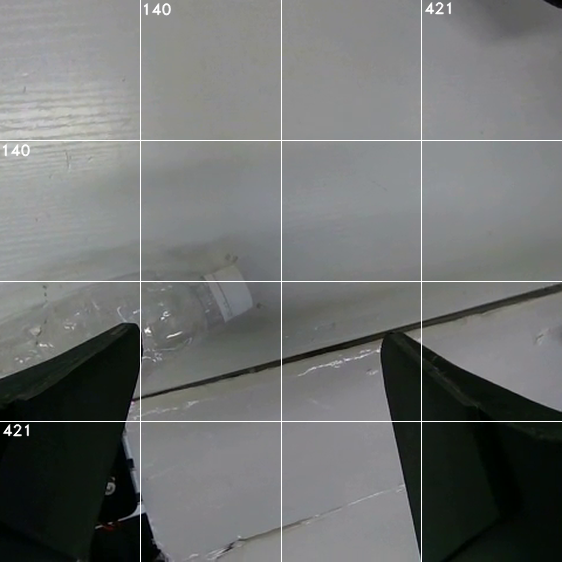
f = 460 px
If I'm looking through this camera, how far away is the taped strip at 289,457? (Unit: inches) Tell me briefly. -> Approximately 14.4 in.
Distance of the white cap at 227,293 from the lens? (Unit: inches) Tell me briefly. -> Looks like 10.8 in.
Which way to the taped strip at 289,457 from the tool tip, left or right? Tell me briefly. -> Right.
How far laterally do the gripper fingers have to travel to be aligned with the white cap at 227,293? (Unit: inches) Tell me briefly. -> Approximately 1.0 in to the left.
